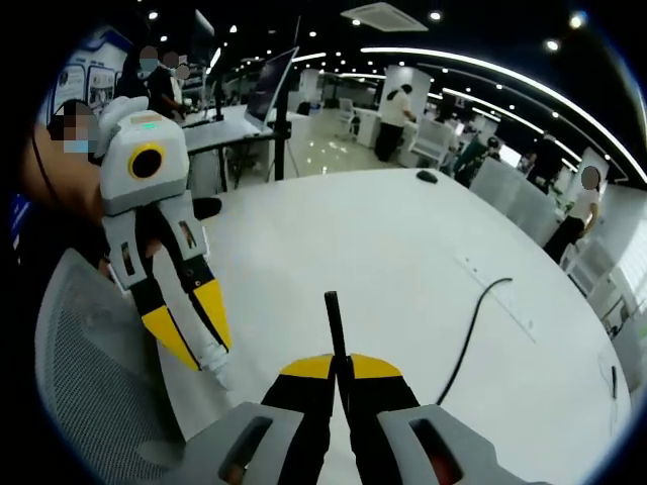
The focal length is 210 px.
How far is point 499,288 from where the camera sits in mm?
386

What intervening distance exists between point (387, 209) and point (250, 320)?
43.6 centimetres

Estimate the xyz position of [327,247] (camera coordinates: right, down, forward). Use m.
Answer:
(-0.011, -0.008, 0.402)

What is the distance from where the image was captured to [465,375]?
23.5 centimetres

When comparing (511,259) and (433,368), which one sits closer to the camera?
(433,368)

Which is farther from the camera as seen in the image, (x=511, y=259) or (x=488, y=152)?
(x=488, y=152)

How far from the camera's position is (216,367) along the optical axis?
106 mm

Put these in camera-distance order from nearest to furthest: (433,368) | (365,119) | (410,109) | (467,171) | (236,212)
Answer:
(433,368) < (236,212) < (467,171) < (410,109) < (365,119)

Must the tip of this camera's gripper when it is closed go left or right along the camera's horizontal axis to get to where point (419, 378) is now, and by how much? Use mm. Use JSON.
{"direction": "right", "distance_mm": 111}

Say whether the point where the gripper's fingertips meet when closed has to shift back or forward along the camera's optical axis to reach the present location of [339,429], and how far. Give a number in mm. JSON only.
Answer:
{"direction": "forward", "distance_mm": 52}

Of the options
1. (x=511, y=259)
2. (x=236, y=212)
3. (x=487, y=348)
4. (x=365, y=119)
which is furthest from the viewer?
(x=365, y=119)

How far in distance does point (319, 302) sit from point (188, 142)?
524 millimetres

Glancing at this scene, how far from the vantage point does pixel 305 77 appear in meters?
4.183

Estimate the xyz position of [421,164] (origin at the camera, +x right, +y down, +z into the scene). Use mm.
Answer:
(1331, -1322, 2861)

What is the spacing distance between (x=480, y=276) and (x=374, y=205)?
327 mm

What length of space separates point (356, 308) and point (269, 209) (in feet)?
0.981

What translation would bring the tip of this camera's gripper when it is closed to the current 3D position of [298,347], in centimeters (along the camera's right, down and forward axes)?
(-4.8, 6.0, 12.6)

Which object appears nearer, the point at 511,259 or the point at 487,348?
the point at 487,348

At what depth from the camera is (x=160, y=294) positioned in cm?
10.5

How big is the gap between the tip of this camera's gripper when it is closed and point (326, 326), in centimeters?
16.1

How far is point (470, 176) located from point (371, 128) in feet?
7.065

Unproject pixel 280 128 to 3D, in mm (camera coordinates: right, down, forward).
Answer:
(-162, -378, 569)

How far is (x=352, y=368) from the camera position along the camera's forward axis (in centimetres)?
8.9

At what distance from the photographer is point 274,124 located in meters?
0.566

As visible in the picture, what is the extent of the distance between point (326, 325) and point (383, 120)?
3494mm

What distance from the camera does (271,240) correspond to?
0.391m

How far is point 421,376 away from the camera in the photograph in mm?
236
